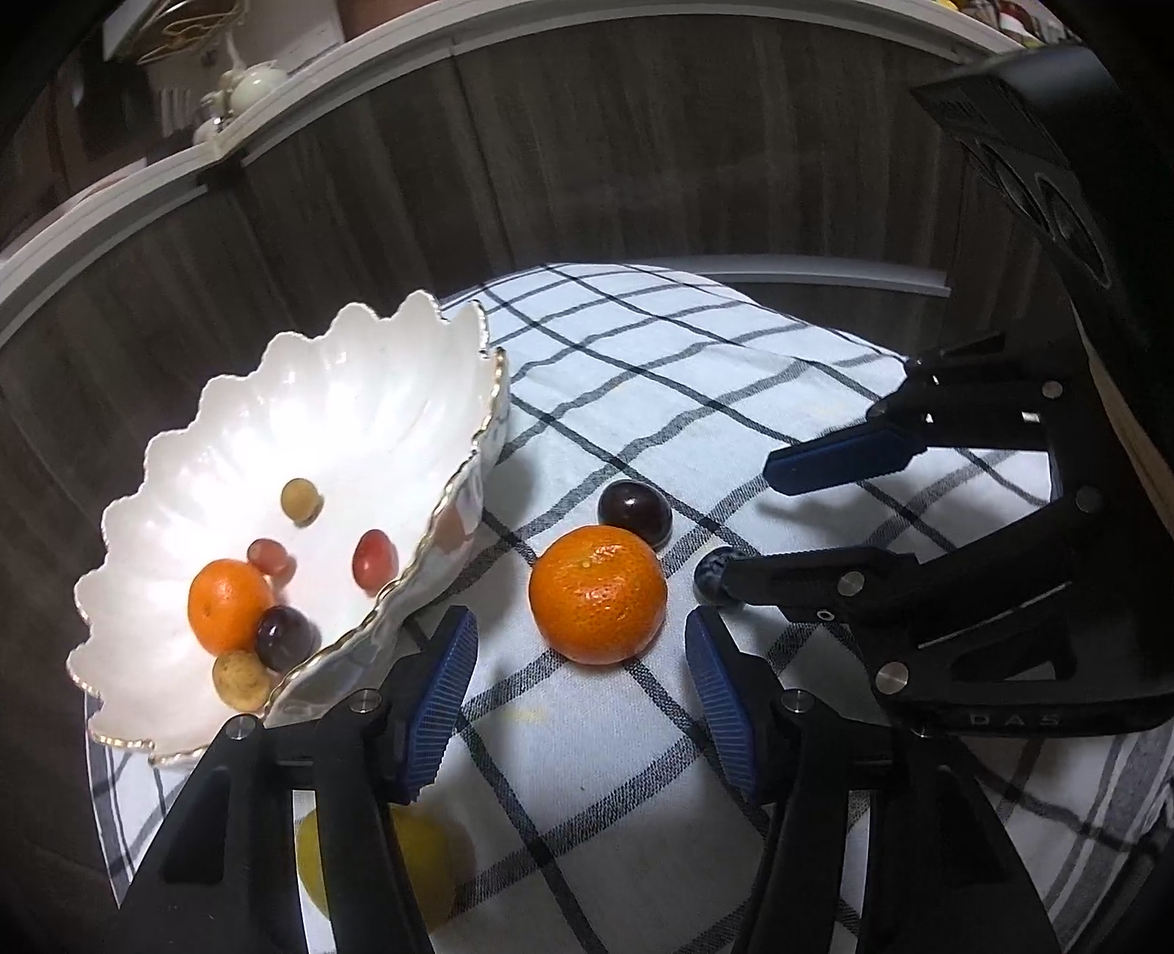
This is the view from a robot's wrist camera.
[request] Estimate the distance that separates the white scalloped bowl at [389, 412] and the orange at [596, 588].
[reply] about 19.3 cm
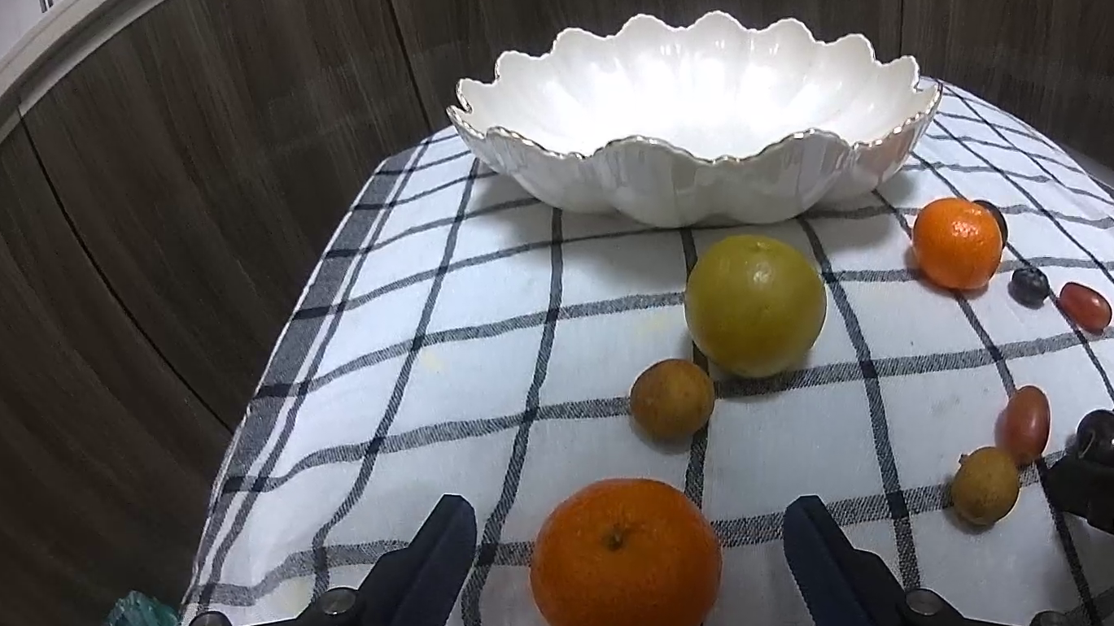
[request] Estimate the distance that separates the small brown fruit at [672, 399] and the blueberry at [1029, 285].
[reply] about 17.7 cm
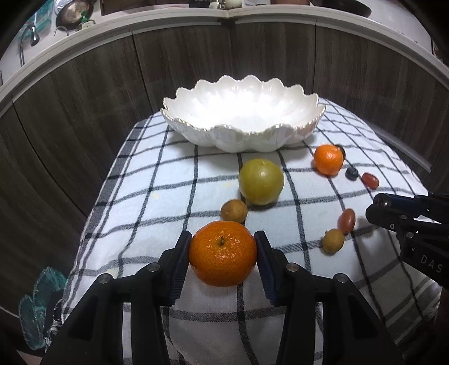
[request] Estimate the distance that separates the checked cloth at [165, 185] and the big mandarin at [223, 250].
[reply] about 15.1 cm
